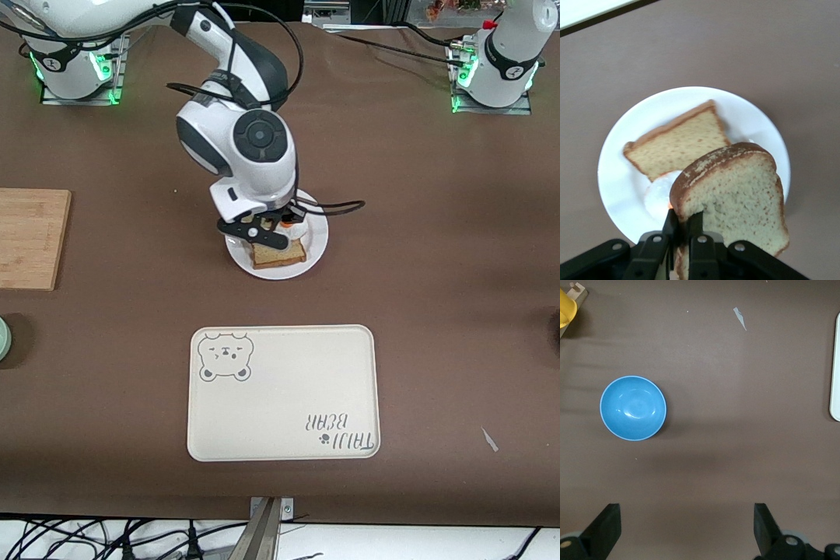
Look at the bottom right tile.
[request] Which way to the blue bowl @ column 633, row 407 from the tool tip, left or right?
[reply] left
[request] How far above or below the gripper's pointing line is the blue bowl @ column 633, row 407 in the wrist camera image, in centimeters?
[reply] up: 6.5 centimeters
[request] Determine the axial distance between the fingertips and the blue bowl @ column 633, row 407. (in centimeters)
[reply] roughly 34.6 centimeters
